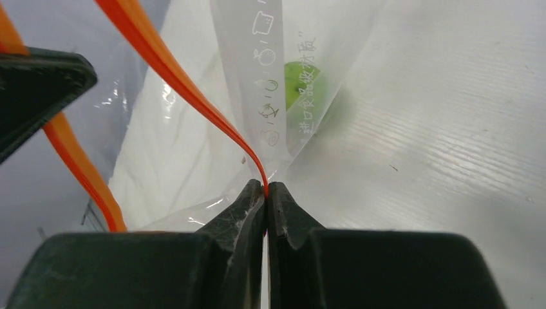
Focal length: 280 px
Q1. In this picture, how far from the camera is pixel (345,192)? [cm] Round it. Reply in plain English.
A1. Pixel (345,192) appears at a camera distance of 28 cm.

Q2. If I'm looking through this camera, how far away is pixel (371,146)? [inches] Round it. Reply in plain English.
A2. In this image, the depth of pixel (371,146) is roughly 11 in.

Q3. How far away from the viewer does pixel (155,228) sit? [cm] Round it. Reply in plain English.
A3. Pixel (155,228) sits 47 cm from the camera.

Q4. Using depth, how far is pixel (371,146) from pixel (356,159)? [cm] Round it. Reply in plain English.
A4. The estimated distance from pixel (356,159) to pixel (371,146) is 2 cm.

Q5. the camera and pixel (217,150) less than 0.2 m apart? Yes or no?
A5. No

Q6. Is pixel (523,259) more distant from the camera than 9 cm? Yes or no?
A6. Yes

